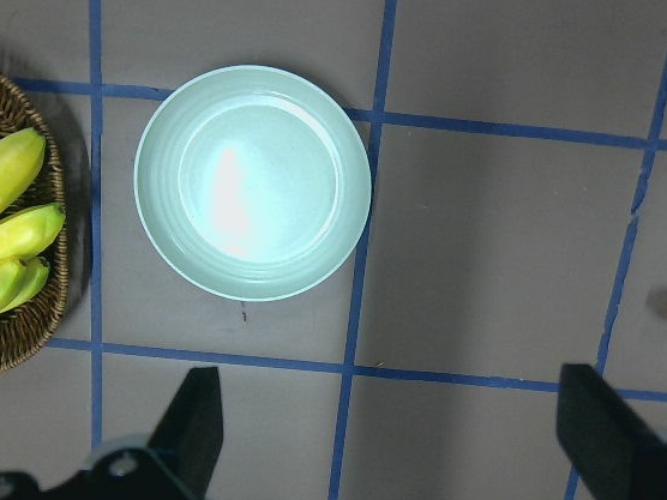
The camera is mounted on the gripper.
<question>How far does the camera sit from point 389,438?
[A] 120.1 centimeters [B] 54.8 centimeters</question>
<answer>[B] 54.8 centimeters</answer>
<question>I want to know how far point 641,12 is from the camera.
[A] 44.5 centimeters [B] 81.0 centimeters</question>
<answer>[A] 44.5 centimeters</answer>
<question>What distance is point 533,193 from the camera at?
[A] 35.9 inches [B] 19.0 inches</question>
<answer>[B] 19.0 inches</answer>
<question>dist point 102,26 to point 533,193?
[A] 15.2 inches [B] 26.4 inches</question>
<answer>[A] 15.2 inches</answer>
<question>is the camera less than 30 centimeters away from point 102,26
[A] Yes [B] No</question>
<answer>[B] No</answer>
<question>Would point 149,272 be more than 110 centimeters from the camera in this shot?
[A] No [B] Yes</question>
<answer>[A] No</answer>
